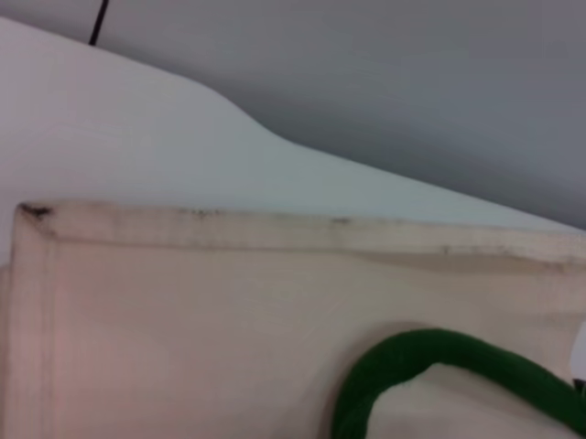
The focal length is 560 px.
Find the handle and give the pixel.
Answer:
(433, 347)

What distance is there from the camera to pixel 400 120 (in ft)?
1.18

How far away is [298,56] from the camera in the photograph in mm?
312

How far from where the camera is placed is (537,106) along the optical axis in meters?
0.38

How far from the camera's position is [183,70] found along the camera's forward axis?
30.4cm

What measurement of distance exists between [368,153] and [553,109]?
0.13 meters

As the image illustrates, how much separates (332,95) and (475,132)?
0.12 meters

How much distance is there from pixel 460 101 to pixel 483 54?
0.03 metres

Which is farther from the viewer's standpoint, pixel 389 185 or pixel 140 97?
pixel 389 185

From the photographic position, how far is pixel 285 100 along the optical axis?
33.0cm

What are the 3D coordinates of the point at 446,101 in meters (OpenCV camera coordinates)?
(0.102, -0.078, 0.359)

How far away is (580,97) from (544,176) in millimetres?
75

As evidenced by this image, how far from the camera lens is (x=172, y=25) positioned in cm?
28.2

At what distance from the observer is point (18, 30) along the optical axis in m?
0.24

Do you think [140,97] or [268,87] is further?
[268,87]

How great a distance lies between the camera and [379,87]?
0.34 metres

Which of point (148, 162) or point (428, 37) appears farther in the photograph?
point (428, 37)

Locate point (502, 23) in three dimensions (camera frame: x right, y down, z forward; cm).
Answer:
(12.6, -11.7, 33.0)
